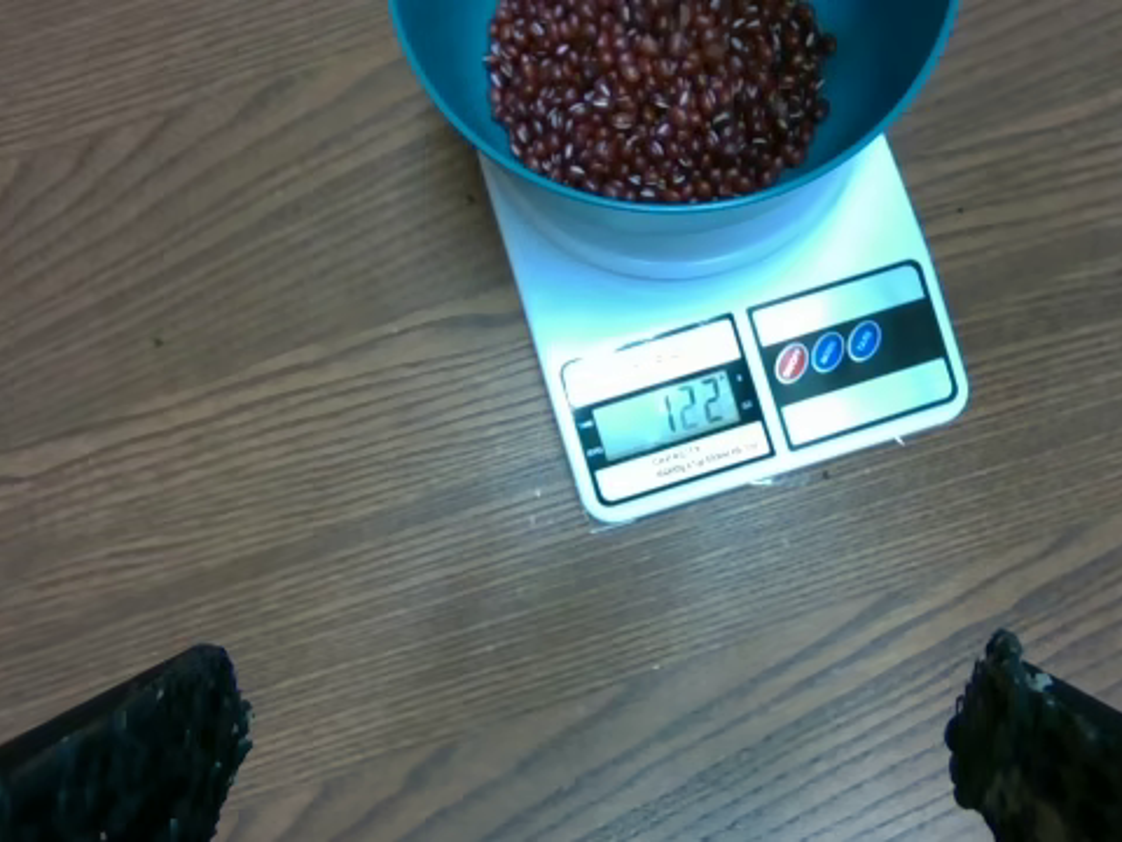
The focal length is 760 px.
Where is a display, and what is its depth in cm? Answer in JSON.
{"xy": [683, 410], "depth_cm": 28.3}
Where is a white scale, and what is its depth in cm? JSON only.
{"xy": [735, 373], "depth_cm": 28.3}
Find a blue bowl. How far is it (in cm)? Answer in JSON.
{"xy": [889, 33], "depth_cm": 24.4}
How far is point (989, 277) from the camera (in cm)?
30.5
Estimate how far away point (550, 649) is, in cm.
28.9
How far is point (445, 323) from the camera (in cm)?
30.6
